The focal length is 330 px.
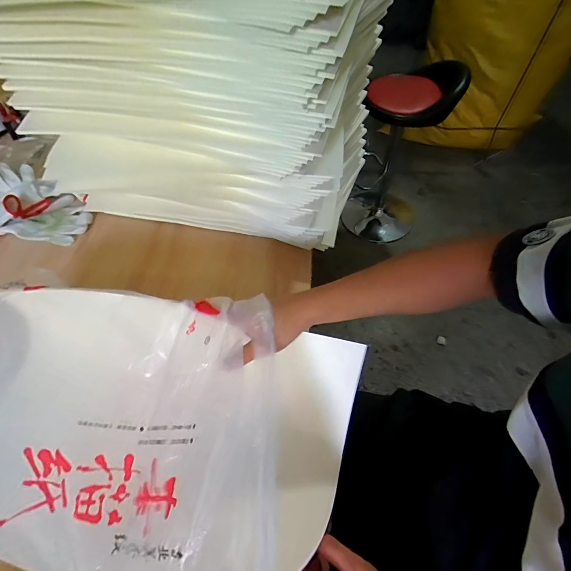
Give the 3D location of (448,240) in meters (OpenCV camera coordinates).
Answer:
(0.934, -0.260, 1.882)

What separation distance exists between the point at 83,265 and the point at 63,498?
0.457 meters

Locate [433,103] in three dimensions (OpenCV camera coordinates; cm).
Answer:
(55.0, -67.6, 122.1)

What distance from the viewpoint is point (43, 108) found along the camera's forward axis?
518 mm

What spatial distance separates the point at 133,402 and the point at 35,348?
17.5 cm

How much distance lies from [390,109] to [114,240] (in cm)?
110.2

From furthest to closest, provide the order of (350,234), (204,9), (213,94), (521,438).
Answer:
(350,234) → (213,94) → (204,9) → (521,438)

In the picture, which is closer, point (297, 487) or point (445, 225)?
point (297, 487)

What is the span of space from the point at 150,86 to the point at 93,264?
391mm

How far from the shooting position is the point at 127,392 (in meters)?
0.411

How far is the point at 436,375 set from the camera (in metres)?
1.328

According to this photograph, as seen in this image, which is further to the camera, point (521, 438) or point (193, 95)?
point (193, 95)

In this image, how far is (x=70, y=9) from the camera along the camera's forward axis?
0.403 m

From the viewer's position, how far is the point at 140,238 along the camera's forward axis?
0.686m

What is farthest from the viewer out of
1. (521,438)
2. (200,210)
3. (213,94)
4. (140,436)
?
(200,210)

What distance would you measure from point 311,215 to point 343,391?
0.295 metres

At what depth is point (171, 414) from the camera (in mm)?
364

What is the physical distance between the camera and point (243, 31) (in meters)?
0.349

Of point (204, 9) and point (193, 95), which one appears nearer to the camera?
point (204, 9)

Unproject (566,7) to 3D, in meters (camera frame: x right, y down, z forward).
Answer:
(1.362, -1.349, 1.594)

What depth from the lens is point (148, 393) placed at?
1.340 ft

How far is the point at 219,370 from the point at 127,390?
13.4cm

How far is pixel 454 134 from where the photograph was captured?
1.932 meters
